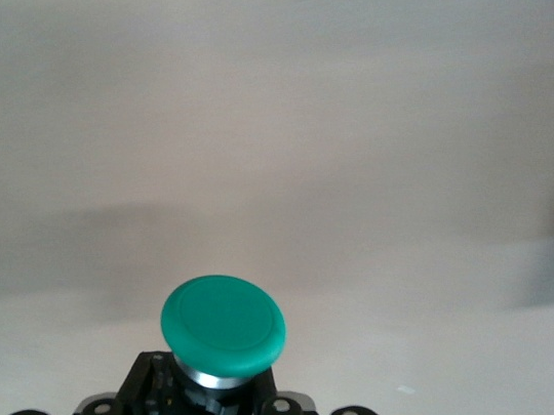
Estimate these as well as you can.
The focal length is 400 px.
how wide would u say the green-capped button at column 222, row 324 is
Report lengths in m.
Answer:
About 0.040 m.
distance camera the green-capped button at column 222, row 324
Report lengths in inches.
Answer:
Close to 4.9 in.
